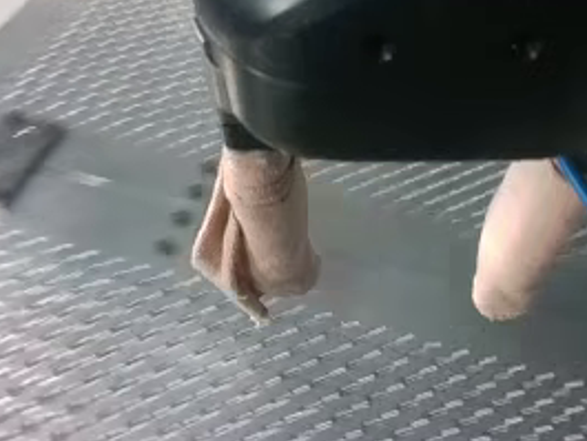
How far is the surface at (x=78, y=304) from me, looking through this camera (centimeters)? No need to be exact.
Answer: approximately 49 centimeters
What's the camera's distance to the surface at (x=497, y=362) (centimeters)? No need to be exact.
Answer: approximately 45 centimeters
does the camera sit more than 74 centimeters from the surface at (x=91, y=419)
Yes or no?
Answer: no
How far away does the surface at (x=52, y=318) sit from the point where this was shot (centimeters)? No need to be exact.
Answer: approximately 48 centimeters
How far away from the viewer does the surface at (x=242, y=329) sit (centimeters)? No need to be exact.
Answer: approximately 47 centimeters
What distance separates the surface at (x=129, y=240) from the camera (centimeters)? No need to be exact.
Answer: approximately 51 centimeters
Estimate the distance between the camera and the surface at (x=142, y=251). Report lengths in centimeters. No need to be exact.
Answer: approximately 50 centimeters
